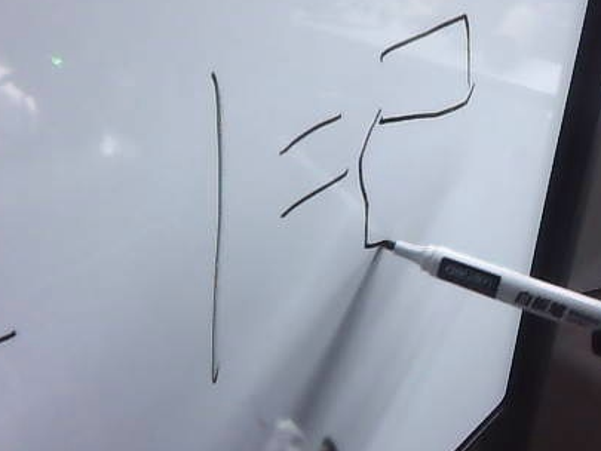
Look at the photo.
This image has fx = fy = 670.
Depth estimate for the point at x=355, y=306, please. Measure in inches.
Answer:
13.1
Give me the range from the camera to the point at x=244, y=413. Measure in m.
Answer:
0.302
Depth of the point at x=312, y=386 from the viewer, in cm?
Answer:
33.4
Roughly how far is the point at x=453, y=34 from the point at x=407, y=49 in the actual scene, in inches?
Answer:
1.3
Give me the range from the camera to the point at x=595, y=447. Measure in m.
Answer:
1.304
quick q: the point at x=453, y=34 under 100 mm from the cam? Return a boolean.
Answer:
false
